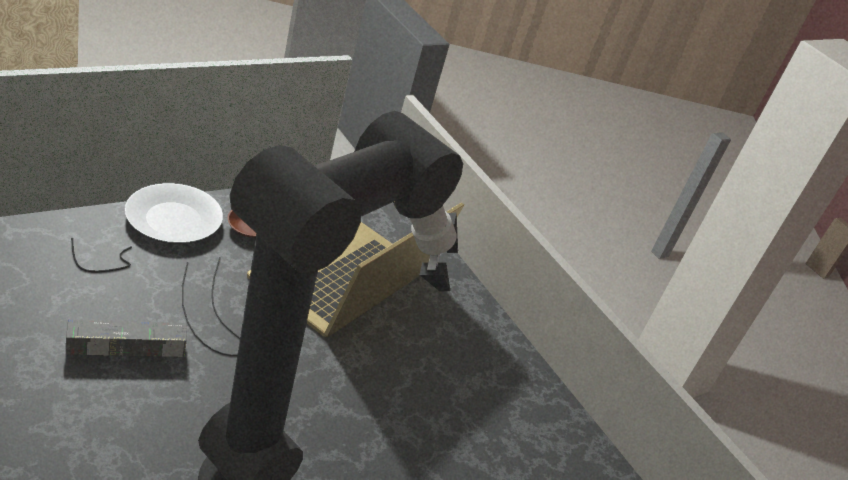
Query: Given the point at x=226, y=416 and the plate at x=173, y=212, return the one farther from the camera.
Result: The plate at x=173, y=212
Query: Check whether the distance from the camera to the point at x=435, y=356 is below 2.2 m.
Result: Yes
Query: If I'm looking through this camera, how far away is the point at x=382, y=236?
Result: 1.94 m
